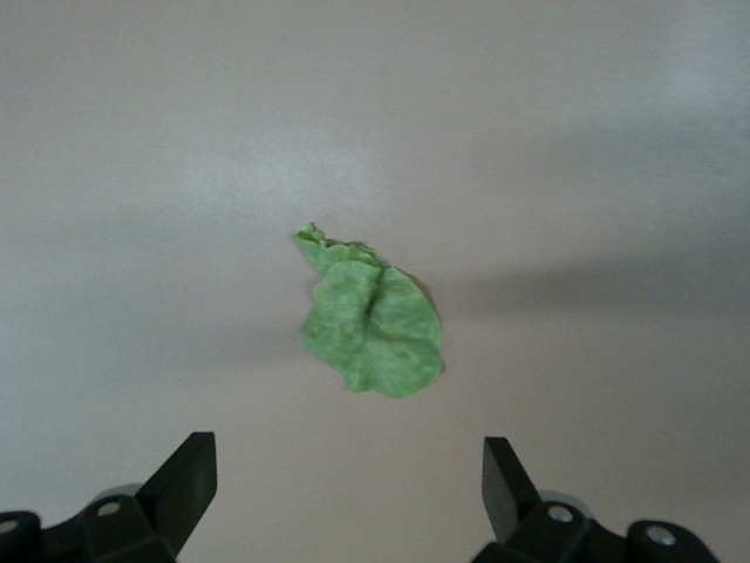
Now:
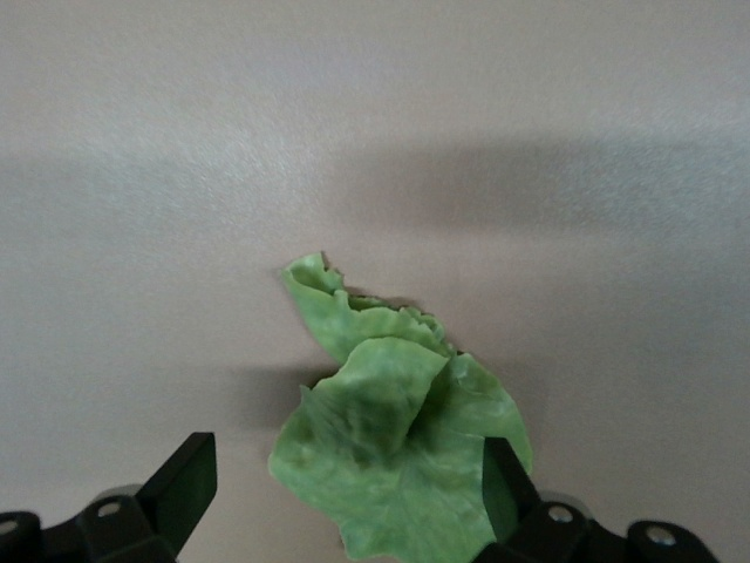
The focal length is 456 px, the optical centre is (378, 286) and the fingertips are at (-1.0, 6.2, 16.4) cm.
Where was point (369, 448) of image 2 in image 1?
[345, 321]
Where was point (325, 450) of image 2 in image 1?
[324, 327]
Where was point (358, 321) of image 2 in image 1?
[330, 254]
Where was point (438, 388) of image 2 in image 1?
[379, 287]
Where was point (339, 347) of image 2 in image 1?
[324, 270]
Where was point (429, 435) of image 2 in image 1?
[379, 313]
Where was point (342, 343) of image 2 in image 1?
[325, 267]
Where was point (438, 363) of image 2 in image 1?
[374, 271]
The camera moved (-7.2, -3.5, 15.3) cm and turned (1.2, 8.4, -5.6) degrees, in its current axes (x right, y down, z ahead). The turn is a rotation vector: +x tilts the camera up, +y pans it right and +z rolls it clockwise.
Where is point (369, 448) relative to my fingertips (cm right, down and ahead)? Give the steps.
Match in image 1: (345, 321)
Lens distortion: small
Without the rotation = (345, 321) rotated by (-1.2, -8.4, 5.6) degrees = (273, 325)
Disparity in y = 325 − 448 = -123 px
Pixels from centre = 325 − 286 = 39 px
Depth = (focal length × move down − pixels from centre × move ahead) ÷ disparity = (456 × (-3.5) − 39 × 15.3) ÷ (-123) = (-1596 − 596.7) ÷ (-123) = -2192.7 ÷ (-123) = 17.8 cm
Right of the camera = (x − centre x) × depth ÷ focal length = (369 − 378) × 17.8 ÷ 456 = -0.4 cm
Down from the camera = (y − centre y) × depth ÷ focal length = (448 − 286) × 17.8 ÷ 456 = 6.3 cm
From the fingertips = (right, down, depth) − fingertips = (-0.4, 6.3, 17.8) − (-1.0, 6.2, 16.4) = (0.6, 0.1, 1.4) cm
If I closed now, would that point be between the fingertips? maybe
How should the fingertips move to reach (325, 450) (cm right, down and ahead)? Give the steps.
Match in image 1: (324, 327)
Lens distortion: small
Without the rotation = (324, 327) rotated by (-1.2, -8.4, 5.6) degrees = (250, 329)
Disparity in y = 329 − 450 = -121 px
Pixels from centre = 329 − 286 = 43 px
Depth = (focal length × move down − pixels from centre × move ahead) ÷ disparity = (456 × (-3.5) − 43 × 15.3) ÷ (-121) = (-1596 − 657.9) ÷ (-121) = -2253.9 ÷ (-121) = 18.6 cm
Right of the camera = (x − centre x) × depth ÷ focal length = (325 − 378) × 18.6 ÷ 456 = -2.2 cm
Down from the camera = (y − centre y) × depth ÷ focal length = (450 − 286) × 18.6 ÷ 456 = 6.7 cm
From the fingertips = (right, down, depth) − fingertips = (-2.2, 6.7, 18.6) − (-1.0, 6.2, 16.4) = (-1.2, 0.5, 2.2) cm
If I closed now, would that point be between the fingertips? no
